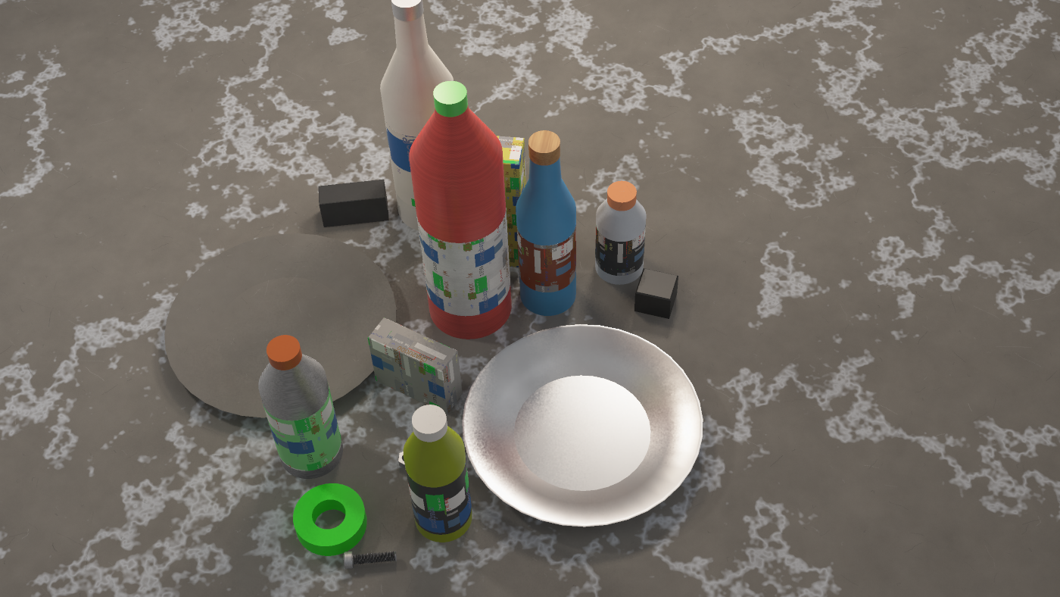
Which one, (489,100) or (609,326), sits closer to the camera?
(609,326)

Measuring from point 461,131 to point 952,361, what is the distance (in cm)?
56.5

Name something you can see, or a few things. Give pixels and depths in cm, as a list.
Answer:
- plate (582, 425): 141.0 cm

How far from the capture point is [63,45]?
178.7 cm

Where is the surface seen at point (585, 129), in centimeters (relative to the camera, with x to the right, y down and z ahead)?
(6.6, -19.9, 167.1)

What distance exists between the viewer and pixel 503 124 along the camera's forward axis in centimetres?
168.0

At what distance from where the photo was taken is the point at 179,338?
1.477m

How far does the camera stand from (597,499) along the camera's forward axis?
135.2 centimetres

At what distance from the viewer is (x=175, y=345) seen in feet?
4.822

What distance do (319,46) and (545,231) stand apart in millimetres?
533

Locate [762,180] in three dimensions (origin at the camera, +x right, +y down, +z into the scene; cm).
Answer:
(26.4, -13.4, 161.3)

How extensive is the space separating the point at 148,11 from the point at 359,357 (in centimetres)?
64.7

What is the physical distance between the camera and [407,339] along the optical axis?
1.393 m

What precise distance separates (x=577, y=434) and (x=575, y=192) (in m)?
0.329

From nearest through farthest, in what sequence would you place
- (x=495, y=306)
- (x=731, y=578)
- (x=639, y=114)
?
(x=731, y=578) → (x=495, y=306) → (x=639, y=114)

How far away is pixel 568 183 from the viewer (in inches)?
63.71

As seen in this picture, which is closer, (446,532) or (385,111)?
(446,532)

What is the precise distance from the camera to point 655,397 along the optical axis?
1422 millimetres
